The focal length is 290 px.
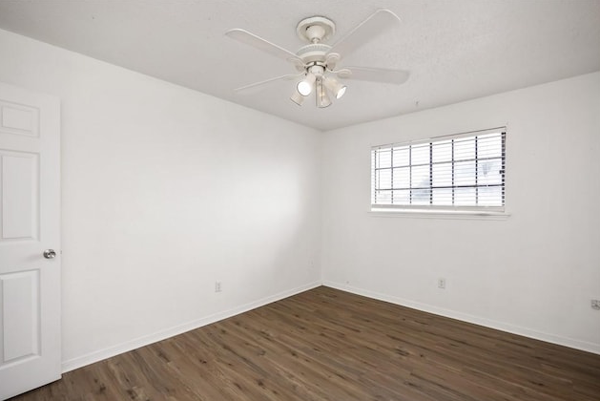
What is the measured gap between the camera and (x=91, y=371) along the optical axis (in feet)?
7.67

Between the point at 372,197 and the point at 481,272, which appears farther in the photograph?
the point at 372,197

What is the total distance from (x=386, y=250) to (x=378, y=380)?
2053mm

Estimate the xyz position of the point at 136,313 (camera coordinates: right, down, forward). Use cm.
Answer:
(-155, 107, 275)

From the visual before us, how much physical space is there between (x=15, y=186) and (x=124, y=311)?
4.40ft

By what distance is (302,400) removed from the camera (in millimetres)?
2037

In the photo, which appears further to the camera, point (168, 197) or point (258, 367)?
point (168, 197)

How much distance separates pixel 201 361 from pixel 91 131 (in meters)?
2.19

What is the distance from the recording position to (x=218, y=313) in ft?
11.1

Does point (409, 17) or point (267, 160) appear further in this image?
point (267, 160)

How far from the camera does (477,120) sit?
3354mm

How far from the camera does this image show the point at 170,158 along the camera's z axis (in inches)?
117

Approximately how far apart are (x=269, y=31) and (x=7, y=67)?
1.92 meters

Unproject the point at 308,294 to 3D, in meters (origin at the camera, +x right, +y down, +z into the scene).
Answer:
(0.13, 1.40, 4.35)

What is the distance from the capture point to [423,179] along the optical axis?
12.7 ft

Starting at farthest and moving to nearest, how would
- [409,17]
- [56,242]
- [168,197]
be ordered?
[168,197] → [56,242] → [409,17]

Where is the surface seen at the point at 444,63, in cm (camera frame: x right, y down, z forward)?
(124, -117, 251)

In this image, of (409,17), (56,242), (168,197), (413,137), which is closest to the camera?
(409,17)

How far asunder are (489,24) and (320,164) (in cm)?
312

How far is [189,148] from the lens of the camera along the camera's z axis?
10.3 ft

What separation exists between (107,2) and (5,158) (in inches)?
50.4

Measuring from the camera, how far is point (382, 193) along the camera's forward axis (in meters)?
4.26

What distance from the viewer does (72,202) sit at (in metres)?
2.39
